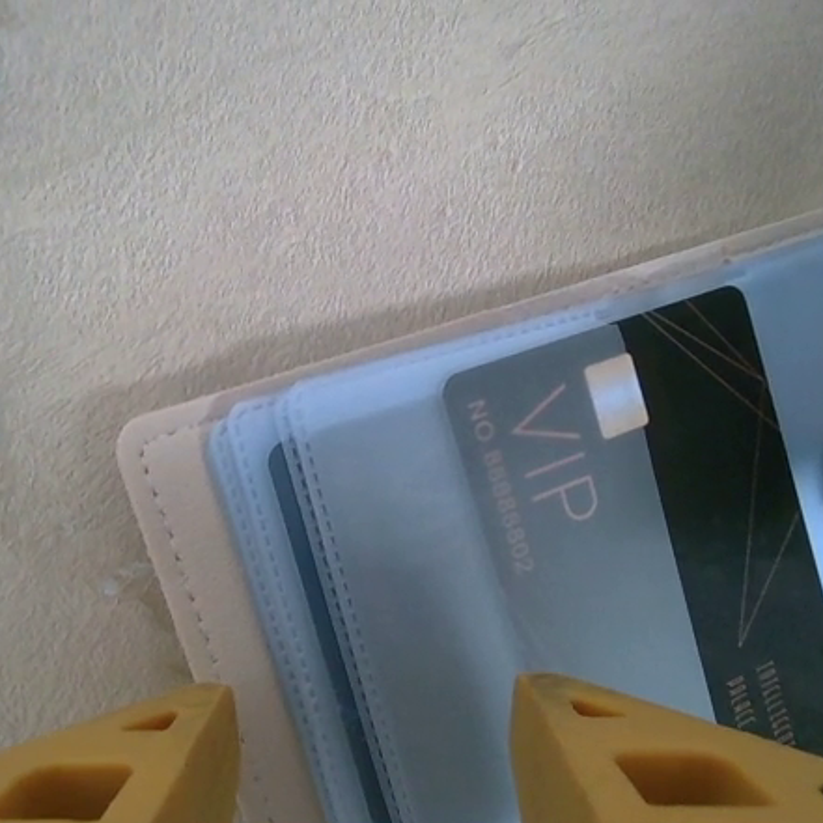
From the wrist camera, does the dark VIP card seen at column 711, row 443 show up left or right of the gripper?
right

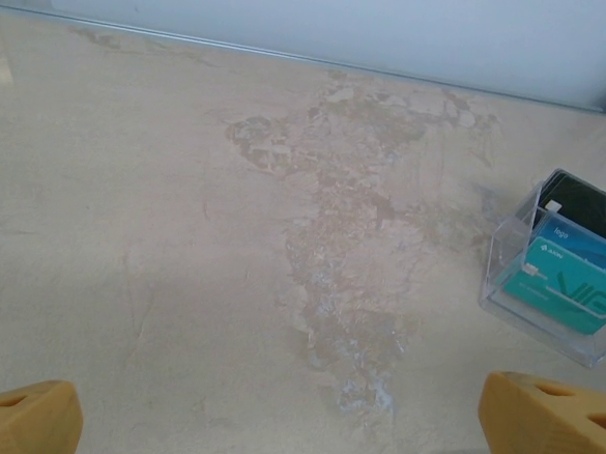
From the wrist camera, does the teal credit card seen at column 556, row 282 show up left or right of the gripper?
right

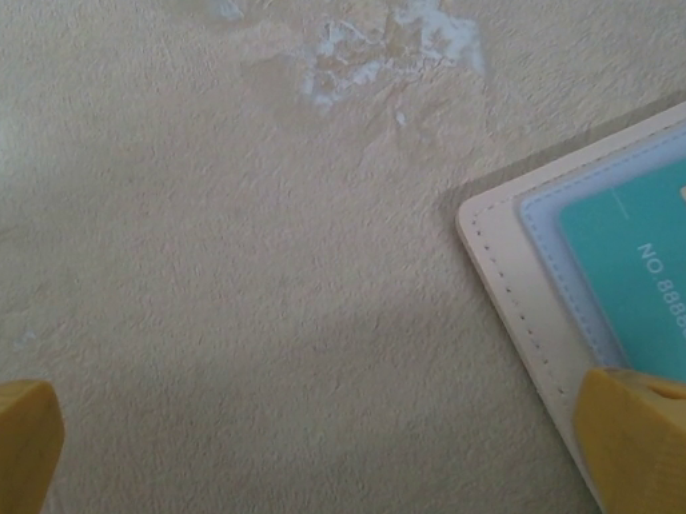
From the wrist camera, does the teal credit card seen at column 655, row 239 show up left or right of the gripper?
right

